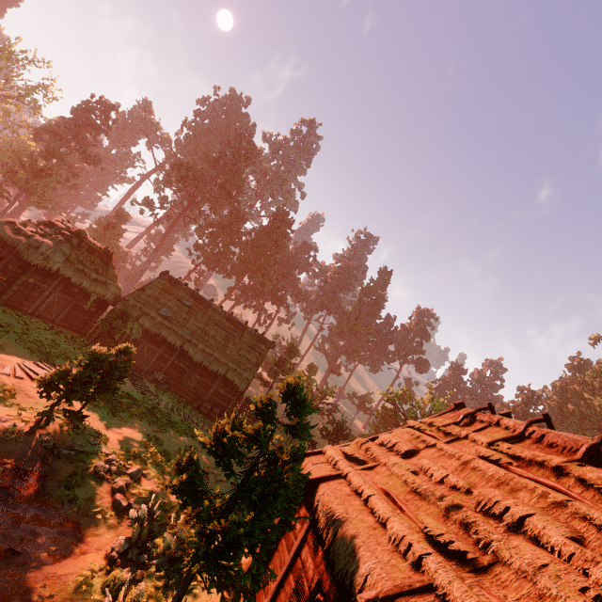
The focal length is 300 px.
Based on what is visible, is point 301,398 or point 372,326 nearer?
point 301,398

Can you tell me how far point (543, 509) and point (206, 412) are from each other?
2139cm

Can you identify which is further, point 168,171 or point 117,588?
point 168,171

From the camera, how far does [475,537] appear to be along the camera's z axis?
189 inches

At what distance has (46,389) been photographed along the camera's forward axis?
415 inches

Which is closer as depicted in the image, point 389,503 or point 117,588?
point 389,503

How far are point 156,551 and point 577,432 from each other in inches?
2743

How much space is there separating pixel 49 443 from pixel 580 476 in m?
14.9

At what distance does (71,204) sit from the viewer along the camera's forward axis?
67.3 metres

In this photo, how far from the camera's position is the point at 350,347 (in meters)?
64.6

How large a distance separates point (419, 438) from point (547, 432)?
10.7 feet

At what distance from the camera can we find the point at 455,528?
5277 millimetres

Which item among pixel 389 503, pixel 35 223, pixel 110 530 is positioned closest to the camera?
pixel 389 503

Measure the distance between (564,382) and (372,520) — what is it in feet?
240

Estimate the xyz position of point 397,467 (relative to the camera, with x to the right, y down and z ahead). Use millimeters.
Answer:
(2472, 4281, 7719)

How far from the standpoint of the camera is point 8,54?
43.3 m

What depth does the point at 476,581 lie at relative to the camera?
163 inches

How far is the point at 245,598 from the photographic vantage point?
641 centimetres

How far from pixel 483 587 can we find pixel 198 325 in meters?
24.9

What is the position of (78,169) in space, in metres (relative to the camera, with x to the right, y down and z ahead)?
(-49.06, -28.94, 66.38)

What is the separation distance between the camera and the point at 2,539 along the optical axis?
7301 mm

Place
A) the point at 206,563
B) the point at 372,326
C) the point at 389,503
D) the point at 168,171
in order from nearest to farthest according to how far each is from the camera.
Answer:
the point at 206,563, the point at 389,503, the point at 168,171, the point at 372,326

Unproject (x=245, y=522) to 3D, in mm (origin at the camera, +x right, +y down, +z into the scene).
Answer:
(-1189, 4786, 6504)
